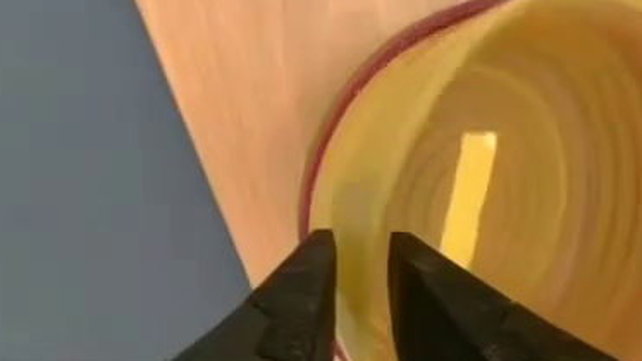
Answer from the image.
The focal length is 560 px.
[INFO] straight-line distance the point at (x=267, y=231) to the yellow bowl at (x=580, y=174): 10.1 cm
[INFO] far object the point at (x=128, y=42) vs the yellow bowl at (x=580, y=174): the point at (x=128, y=42)
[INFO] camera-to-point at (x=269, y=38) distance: 18.3 cm
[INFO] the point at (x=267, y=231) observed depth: 19.5 cm
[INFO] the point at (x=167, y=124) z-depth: 22.6 cm
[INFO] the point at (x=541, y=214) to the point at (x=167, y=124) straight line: 14.5 cm
